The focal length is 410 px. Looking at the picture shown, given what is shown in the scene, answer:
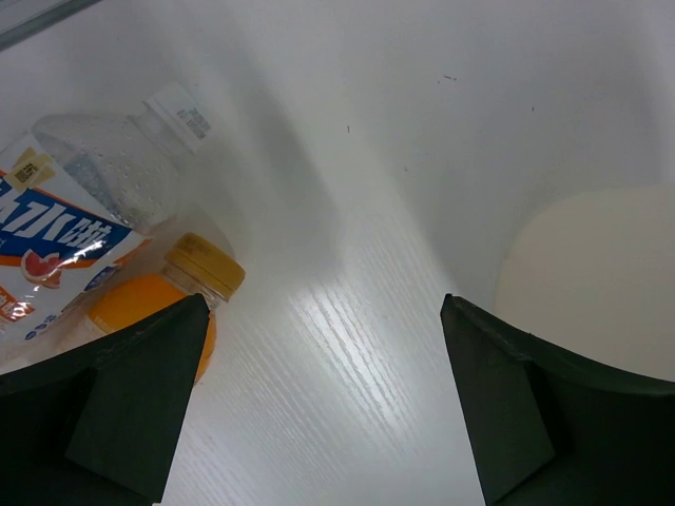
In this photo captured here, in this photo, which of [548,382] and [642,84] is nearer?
[548,382]

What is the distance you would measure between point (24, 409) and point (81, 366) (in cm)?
1.9

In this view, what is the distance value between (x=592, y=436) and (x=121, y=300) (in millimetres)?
189

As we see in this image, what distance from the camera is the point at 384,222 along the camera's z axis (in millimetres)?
260

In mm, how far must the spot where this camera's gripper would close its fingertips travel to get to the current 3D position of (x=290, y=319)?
111

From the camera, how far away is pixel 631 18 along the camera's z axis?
10.99 inches

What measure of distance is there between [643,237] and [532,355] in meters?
0.28

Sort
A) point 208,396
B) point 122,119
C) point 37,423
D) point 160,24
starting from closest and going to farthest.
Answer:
point 37,423 → point 122,119 → point 160,24 → point 208,396

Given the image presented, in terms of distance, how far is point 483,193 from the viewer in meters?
0.27

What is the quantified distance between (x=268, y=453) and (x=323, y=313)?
97mm

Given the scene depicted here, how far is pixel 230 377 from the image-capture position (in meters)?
0.25

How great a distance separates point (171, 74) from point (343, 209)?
0.12 m

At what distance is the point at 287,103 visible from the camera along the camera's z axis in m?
0.24

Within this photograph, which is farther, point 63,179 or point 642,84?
point 642,84

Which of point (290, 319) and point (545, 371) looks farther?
point (290, 319)

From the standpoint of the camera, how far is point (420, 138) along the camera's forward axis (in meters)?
0.26

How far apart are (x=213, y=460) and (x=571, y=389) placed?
245 mm

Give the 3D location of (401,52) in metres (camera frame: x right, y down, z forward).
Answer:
(0.036, -0.122, 0.249)

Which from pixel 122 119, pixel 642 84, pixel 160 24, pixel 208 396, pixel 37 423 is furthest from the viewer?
pixel 642 84

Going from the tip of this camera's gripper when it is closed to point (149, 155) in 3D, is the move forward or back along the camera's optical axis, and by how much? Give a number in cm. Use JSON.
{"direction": "forward", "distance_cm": 3.2}

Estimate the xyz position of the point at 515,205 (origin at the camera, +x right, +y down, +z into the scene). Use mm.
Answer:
(117, -33, 278)

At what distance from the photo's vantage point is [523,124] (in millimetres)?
272

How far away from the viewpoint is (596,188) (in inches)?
11.42

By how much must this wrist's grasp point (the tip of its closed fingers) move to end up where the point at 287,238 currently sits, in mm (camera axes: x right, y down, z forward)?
(-26, -27, 99)

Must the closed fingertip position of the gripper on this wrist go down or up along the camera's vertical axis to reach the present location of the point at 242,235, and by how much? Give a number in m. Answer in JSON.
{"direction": "up", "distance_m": 0.029}

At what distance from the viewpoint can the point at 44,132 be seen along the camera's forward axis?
16.3cm

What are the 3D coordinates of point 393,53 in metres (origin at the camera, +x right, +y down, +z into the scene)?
(0.032, -0.121, 0.248)
